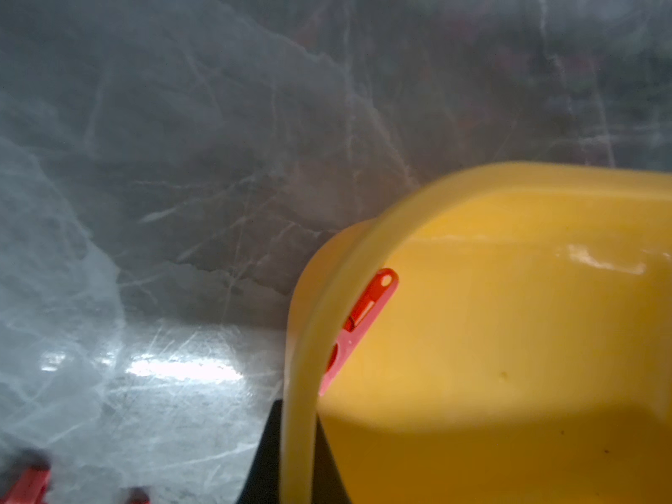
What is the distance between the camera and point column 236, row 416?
4.7 inches.
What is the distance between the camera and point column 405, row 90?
4.6 inches.
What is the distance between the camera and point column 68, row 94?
2.7 inches.
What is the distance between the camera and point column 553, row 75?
5.9 inches.
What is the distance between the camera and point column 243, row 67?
3.5 inches.
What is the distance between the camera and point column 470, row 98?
5.1 inches.
